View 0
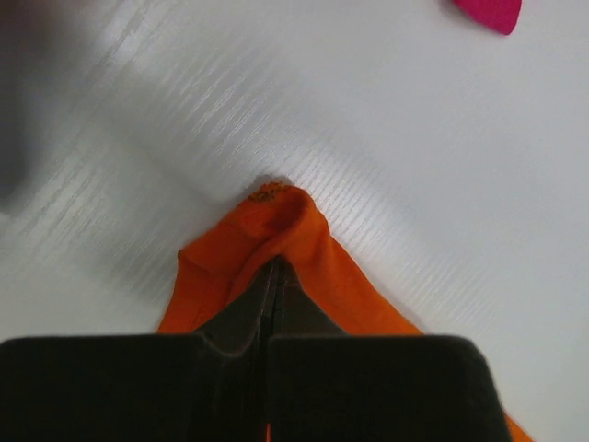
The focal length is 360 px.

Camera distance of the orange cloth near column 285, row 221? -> about 14.4cm
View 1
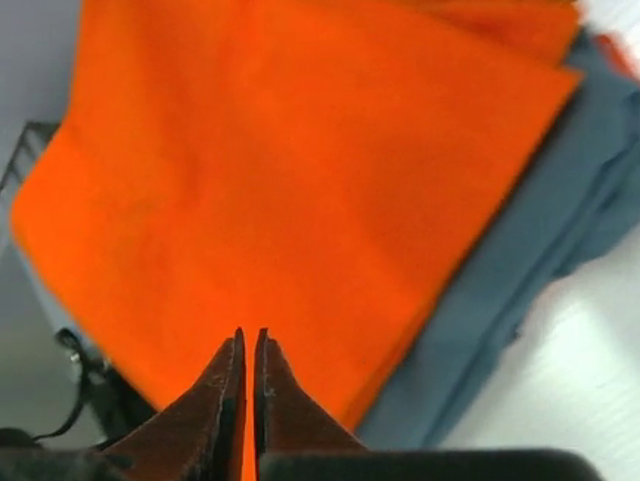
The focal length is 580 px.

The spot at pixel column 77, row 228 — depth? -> about 29.3cm
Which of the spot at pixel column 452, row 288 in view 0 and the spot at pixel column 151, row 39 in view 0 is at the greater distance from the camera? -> the spot at pixel column 452, row 288 in view 0
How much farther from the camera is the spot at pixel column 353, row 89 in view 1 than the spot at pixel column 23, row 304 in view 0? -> 8.1cm
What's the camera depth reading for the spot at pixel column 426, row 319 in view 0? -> about 19.3cm
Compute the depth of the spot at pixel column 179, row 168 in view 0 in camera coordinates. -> about 13.1cm
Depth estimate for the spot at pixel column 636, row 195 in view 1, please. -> about 18.7cm
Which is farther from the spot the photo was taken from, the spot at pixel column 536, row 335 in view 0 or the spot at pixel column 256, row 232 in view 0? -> the spot at pixel column 536, row 335 in view 0
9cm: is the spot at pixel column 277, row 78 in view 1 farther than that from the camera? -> yes
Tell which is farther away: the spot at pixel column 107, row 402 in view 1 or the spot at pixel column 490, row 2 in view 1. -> the spot at pixel column 107, row 402 in view 1
